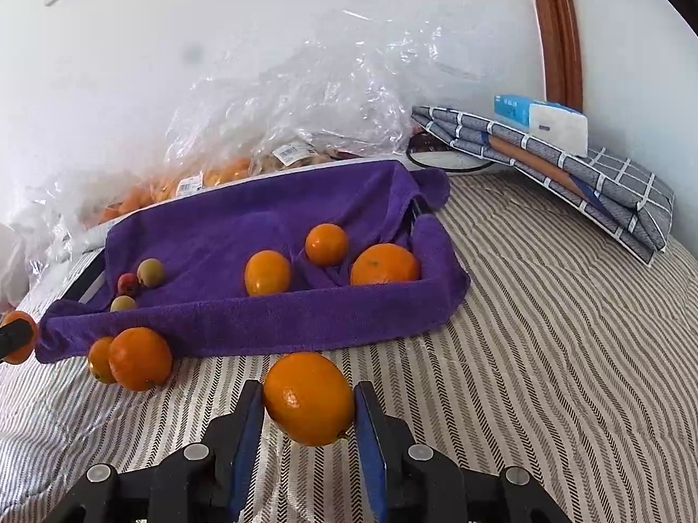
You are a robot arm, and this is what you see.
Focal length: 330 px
If the tissue box located at (555, 123) were picked up and set down at the purple towel located at (205, 236), it would have traveled across the image to the left.
To reach the tissue box located at (555, 123), the big orange located at (309, 399) would have to move horizontally in the image, toward the right.
depth from camera, the purple towel located at (205, 236) vs the big orange located at (309, 399): farther
Vertical direction in the photo, the purple towel located at (205, 236) to the big orange located at (309, 399): down.
the big orange located at (309, 399) is the destination; in depth from the camera, the tissue box located at (555, 123) goes closer
For the big orange located at (309, 399) versus the tissue box located at (555, 123) in the camera frame, the vertical direction is down.
